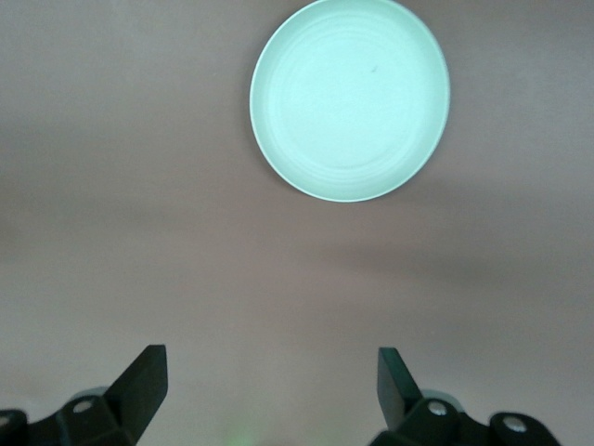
> How far to the left or right of where the gripper is pointing is the mint green plate at (x=349, y=95)?
0.07 m right
> The mint green plate at (x=349, y=95) — how far ahead of the fingertips along the approach axis?
0.28 m
